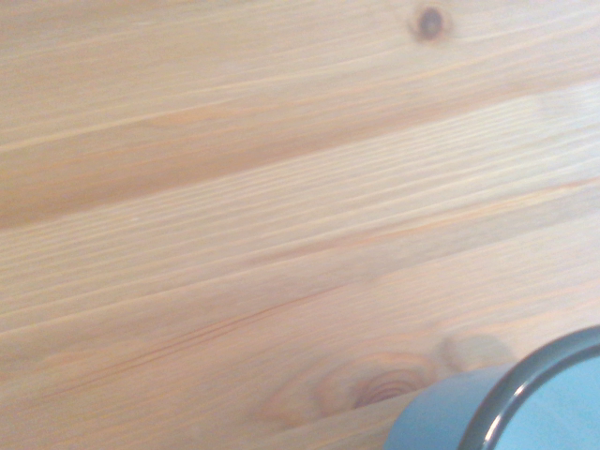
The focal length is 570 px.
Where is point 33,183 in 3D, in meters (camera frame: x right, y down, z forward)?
(-0.108, -0.020, 0.234)

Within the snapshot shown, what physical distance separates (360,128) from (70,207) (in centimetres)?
12.7

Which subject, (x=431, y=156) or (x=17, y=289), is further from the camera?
(x=431, y=156)

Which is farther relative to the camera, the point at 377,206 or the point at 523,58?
the point at 523,58

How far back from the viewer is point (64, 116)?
24.4 cm

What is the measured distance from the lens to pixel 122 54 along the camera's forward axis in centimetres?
25.5

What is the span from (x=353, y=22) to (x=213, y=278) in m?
0.14

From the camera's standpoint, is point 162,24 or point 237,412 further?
point 162,24

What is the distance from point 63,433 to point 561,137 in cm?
23.9

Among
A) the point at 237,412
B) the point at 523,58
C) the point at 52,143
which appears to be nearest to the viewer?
the point at 237,412

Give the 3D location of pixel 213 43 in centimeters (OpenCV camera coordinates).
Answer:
(-3.8, -8.6, 26.0)

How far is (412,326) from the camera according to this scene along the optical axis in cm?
22.6

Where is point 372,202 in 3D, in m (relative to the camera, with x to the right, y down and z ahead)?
(0.032, -0.013, 0.242)

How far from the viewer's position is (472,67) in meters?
0.27

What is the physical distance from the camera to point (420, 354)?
223 millimetres

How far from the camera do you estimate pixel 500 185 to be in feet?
0.81

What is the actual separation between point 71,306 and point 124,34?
124 mm

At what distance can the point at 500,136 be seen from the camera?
0.840 feet

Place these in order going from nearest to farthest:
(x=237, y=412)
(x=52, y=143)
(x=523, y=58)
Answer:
(x=237, y=412) < (x=52, y=143) < (x=523, y=58)

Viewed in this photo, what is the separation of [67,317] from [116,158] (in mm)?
68

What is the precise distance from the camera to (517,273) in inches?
9.31

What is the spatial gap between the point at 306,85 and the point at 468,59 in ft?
0.26

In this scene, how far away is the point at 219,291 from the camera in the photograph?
225 millimetres
